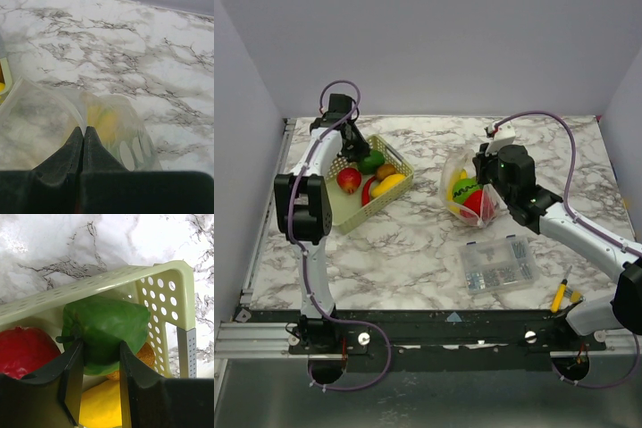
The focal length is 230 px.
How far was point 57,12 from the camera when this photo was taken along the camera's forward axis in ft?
1.650

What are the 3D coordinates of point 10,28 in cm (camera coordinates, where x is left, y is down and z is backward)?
(21.4, -17.4, -48.7)

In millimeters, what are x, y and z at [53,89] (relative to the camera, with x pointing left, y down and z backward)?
(100, -33, -422)

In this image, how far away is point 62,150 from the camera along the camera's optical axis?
0.103 meters

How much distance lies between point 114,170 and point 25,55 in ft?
1.409

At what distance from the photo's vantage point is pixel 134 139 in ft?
1.138

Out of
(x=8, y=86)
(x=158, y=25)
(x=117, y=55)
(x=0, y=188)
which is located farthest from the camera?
(x=158, y=25)

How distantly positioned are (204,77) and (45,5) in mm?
377

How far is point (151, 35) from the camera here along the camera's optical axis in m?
0.469

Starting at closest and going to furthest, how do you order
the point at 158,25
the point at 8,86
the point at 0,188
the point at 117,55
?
the point at 0,188 < the point at 8,86 < the point at 117,55 < the point at 158,25

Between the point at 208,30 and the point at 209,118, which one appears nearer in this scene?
the point at 209,118

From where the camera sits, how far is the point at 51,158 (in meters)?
0.092

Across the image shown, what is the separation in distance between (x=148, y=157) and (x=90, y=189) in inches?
13.04

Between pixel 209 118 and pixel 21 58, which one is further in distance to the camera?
pixel 21 58

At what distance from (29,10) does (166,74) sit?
33.8 cm

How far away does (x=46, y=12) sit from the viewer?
50.4cm

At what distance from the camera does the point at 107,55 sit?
17.74 inches

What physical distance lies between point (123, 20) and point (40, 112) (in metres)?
0.265

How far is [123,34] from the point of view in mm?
472

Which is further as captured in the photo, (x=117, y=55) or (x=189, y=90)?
(x=117, y=55)

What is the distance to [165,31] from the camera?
472 millimetres

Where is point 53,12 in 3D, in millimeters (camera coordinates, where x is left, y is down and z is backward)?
(120, -213, -503)

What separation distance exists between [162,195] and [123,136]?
0.307 metres
